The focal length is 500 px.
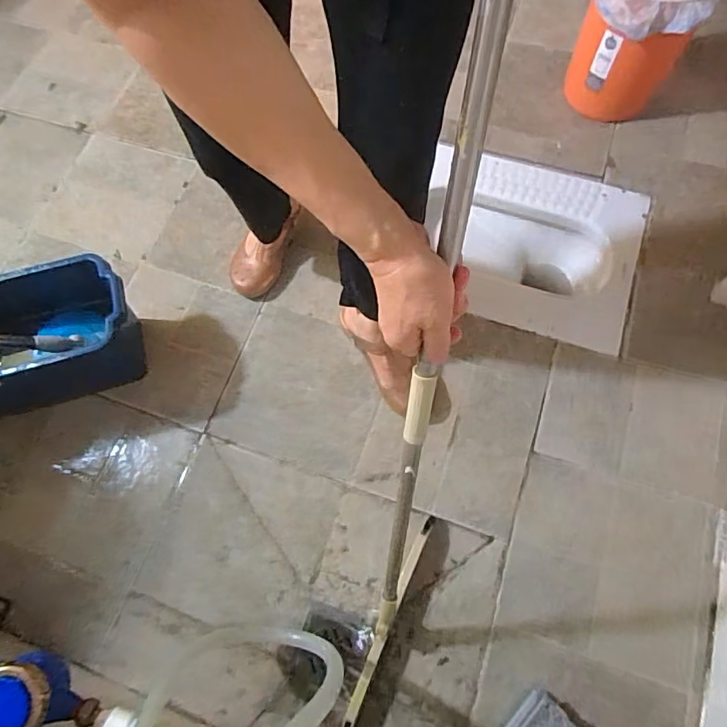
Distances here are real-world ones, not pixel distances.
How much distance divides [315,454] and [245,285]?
372mm

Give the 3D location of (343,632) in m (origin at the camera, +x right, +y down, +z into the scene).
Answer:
(-0.034, 0.446, 0.822)

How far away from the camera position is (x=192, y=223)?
1.108 metres

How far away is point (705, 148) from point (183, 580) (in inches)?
53.88

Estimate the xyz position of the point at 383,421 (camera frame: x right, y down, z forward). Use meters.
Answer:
(0.037, 0.111, 0.954)

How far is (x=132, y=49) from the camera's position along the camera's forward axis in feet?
0.958

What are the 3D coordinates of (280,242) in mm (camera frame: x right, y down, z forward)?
(-174, -250, 1038)

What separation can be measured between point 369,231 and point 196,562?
2.394 feet

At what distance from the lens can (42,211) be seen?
1.146 metres

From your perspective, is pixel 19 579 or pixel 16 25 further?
pixel 16 25

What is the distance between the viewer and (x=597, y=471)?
910mm

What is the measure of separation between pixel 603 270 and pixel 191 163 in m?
0.946

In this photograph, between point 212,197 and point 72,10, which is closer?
point 212,197

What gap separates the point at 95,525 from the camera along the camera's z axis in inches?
34.64

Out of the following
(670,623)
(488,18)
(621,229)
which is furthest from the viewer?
(621,229)

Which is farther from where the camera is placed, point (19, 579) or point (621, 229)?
point (621, 229)

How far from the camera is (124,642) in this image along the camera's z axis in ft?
2.602

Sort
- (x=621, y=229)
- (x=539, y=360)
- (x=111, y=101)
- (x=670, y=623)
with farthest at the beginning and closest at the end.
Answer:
(x=111, y=101) > (x=621, y=229) > (x=539, y=360) > (x=670, y=623)

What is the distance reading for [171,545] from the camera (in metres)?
0.866

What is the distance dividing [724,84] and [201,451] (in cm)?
150.1

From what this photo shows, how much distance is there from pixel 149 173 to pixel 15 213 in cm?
32.5

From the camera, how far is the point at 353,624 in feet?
2.705

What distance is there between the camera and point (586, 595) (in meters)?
0.835
